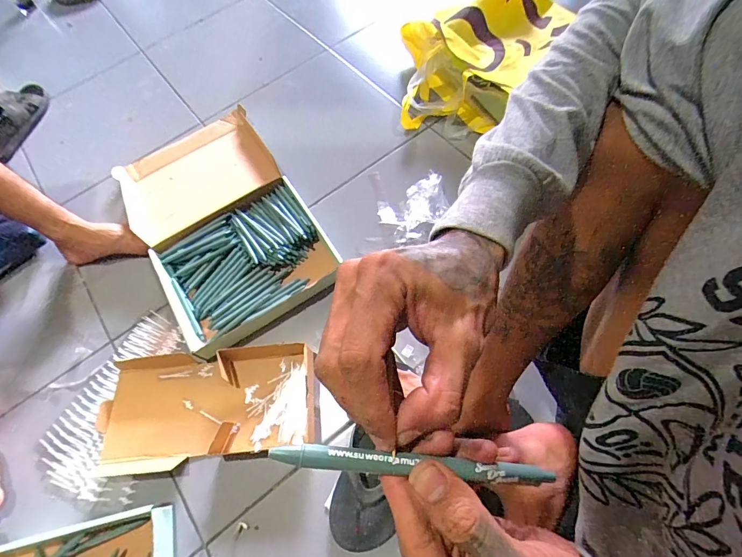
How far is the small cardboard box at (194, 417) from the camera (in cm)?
63.7
